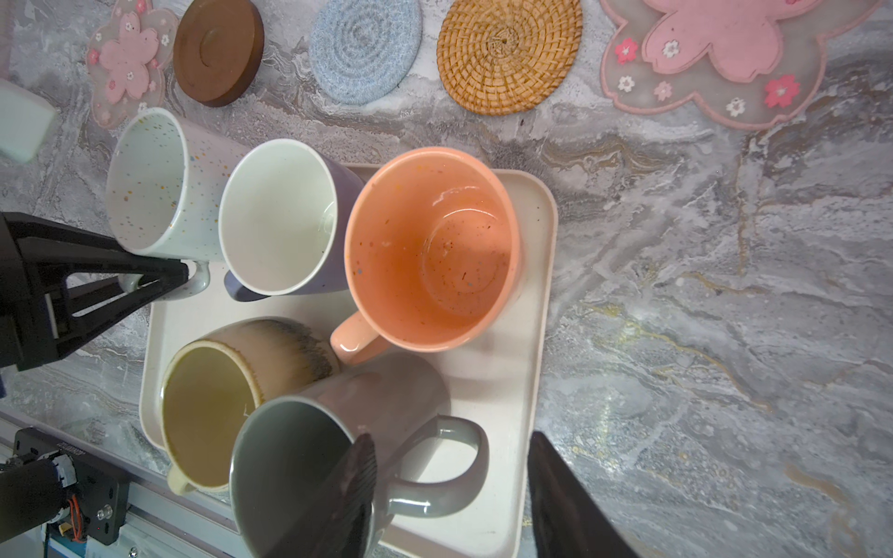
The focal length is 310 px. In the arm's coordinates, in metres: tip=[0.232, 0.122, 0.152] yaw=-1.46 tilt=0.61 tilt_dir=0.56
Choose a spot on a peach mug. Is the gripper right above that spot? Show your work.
Peach mug: at (432, 239)
Where the gripper would land: (501, 362)
Gap right in the picture ≈ -0.049 m
Gap up in the picture ≈ 0.085 m
Picture right, in the arm's axes = (cos(yaw), sin(yaw)) = (cos(-1.46), sin(-1.46)) = (0.111, -0.994)
Picture up, in the arm's axes = (-sin(yaw), cos(yaw)) = (0.994, 0.111)
Move = gap right × picture right + gap up × picture up = -0.049 × (0.111, -0.994) + 0.085 × (0.994, 0.111) = (0.079, 0.058) m
Goal = tip + move = (0.232, 0.122) + (0.079, 0.058) = (0.311, 0.180) m
Length of the move = √(0.079² + 0.058²) = 0.098 m
Lined up (within 0.02 m)? 0.098 ≥ 0.02, so no
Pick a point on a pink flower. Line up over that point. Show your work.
Pink flower: at (783, 89)
Where the gripper would land: (501, 362)
Gap right in the picture ≈ 0.170 m
Gap up in the picture ≈ 0.158 m
Picture right, in the arm's axes = (cos(yaw), sin(yaw)) = (cos(-1.46), sin(-1.46)) = (0.111, -0.994)
Picture up, in the arm's axes = (-sin(yaw), cos(yaw)) = (0.994, 0.111)
Move = gap right × picture right + gap up × picture up = 0.170 × (0.111, -0.994) + 0.158 × (0.994, 0.111) = (0.176, -0.151) m
Goal = tip + move = (0.232, 0.122) + (0.176, -0.151) = (0.408, -0.029) m
Length of the move = √(0.176² + (-0.151)²) = 0.232 m
Lined up already (within 0.02 m)? 0.232 ≥ 0.02, so no
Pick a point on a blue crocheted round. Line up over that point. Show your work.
Blue crocheted round: at (367, 33)
Where the gripper would land: (501, 362)
Gap right in the picture ≈ -0.110 m
Gap up in the picture ≈ 0.258 m
Picture right, in the arm's axes = (cos(yaw), sin(yaw)) = (cos(-1.46), sin(-1.46)) = (0.111, -0.994)
Picture up, in the arm's axes = (-sin(yaw), cos(yaw)) = (0.994, 0.111)
Move = gap right × picture right + gap up × picture up = -0.110 × (0.111, -0.994) + 0.258 × (0.994, 0.111) = (0.244, 0.138) m
Goal = tip + move = (0.232, 0.122) + (0.244, 0.138) = (0.476, 0.260) m
Length of the move = √(0.244² + 0.138²) = 0.280 m
Lined up already (within 0.02 m)? 0.280 ≥ 0.02, so no
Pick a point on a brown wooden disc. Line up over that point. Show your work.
Brown wooden disc: at (218, 47)
Where the gripper would land: (501, 362)
Gap right in the picture ≈ -0.277 m
Gap up in the picture ≈ 0.280 m
Picture right, in the arm's axes = (cos(yaw), sin(yaw)) = (cos(-1.46), sin(-1.46)) = (0.111, -0.994)
Picture up, in the arm's axes = (-sin(yaw), cos(yaw)) = (0.994, 0.111)
Move = gap right × picture right + gap up × picture up = -0.277 × (0.111, -0.994) + 0.280 × (0.994, 0.111) = (0.248, 0.306) m
Goal = tip + move = (0.232, 0.122) + (0.248, 0.306) = (0.480, 0.428) m
Length of the move = √(0.248² + 0.306²) = 0.394 m
Lined up already (within 0.02 m)? 0.394 ≥ 0.02, so no
